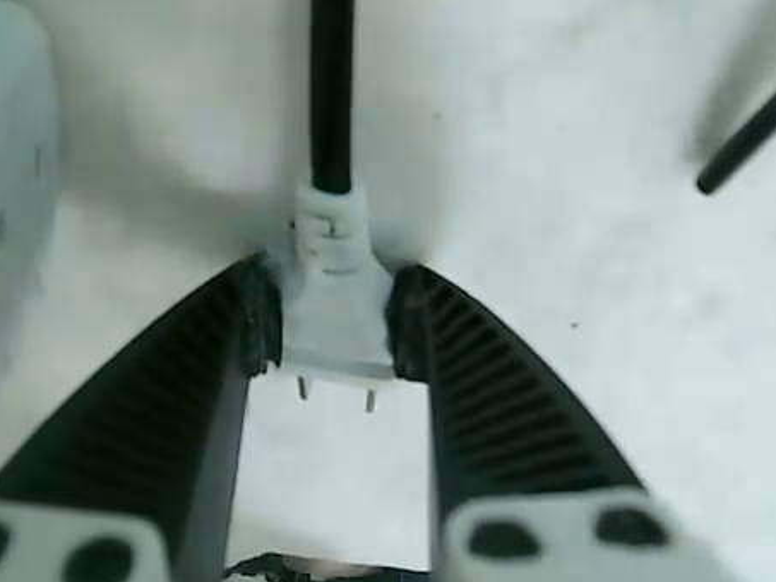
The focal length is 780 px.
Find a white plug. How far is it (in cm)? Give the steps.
Pixel: (336, 334)
Endpoints: (278, 286), (391, 284)
Span in the image = √((391 - 278)² + (286 - 284)²) = 113 px
True span ≈ 1.8 cm
Depth = focal length × true span / span in the image = 780 × 1.8 / 113 = 12.4 cm
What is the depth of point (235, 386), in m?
0.109
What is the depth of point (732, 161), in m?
0.097
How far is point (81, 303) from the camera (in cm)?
14.0
